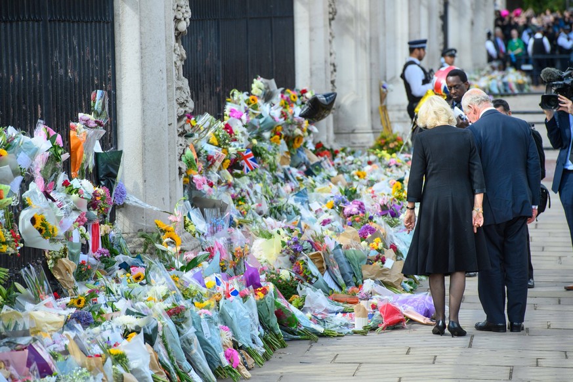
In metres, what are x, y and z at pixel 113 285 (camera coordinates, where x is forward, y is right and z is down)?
(10.23, -0.98, 0.54)

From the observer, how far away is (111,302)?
9.82 m

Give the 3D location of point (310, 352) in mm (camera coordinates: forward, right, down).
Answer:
(11406, 149, 1017)

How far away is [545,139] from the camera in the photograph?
36.1 m

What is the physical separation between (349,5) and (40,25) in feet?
55.8

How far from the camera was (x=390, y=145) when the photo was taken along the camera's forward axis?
26828mm

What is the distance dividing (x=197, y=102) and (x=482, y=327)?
6.17 metres

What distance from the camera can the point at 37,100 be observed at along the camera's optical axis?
1055 cm

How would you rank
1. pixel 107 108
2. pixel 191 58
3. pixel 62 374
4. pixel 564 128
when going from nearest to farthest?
pixel 62 374
pixel 107 108
pixel 564 128
pixel 191 58

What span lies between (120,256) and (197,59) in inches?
255

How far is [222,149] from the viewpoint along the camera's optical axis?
53.8 ft

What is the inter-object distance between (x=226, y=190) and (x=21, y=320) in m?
7.84

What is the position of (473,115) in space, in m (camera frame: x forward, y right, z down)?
(12.70, 1.31, -0.53)

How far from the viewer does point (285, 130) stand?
67.4ft

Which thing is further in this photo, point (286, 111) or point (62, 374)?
point (286, 111)

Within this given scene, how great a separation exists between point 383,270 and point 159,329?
5.11m

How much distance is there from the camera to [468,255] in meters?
11.6

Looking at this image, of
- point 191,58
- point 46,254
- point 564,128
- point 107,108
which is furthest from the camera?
point 191,58

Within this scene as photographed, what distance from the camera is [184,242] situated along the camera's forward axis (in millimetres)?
12844

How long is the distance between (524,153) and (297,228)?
3486 millimetres

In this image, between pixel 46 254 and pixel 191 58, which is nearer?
pixel 46 254

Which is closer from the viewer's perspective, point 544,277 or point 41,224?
point 41,224

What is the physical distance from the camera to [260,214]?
16.6 m
